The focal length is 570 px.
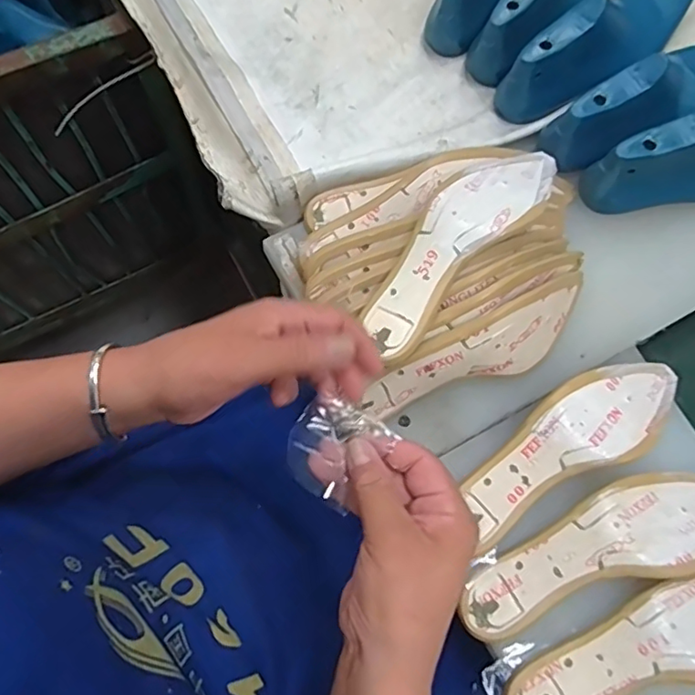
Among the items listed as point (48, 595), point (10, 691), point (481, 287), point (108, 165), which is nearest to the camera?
point (10, 691)

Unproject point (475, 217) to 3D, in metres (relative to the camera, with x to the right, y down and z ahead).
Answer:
(0.100, -0.102, 0.448)

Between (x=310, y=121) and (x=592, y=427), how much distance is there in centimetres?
37.8

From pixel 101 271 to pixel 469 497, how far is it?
2.859 feet

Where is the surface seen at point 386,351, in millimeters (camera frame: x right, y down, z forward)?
(29, 3, 429)

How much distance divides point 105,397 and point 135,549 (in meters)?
0.101

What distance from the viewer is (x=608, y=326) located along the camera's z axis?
0.526 m

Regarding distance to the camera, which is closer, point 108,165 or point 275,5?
point 275,5

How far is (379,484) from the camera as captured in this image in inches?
12.33

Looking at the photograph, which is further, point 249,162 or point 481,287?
point 249,162

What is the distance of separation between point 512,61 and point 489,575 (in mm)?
455

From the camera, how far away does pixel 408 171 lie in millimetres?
509

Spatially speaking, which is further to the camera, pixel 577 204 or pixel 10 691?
pixel 577 204

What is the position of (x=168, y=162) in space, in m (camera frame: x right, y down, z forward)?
(-0.271, -0.279, 0.855)

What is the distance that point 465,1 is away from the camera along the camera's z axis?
548 mm

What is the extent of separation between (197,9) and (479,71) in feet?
0.985

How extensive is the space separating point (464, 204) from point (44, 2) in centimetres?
106.4

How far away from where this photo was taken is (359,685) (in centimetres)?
28.8

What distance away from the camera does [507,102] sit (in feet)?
1.819

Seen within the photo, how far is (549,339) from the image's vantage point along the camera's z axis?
495mm

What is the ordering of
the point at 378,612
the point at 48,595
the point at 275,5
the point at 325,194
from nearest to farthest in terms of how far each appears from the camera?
the point at 48,595 < the point at 378,612 < the point at 325,194 < the point at 275,5

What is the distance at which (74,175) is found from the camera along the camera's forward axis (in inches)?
31.12

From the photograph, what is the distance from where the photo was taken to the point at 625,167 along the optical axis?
1.654ft
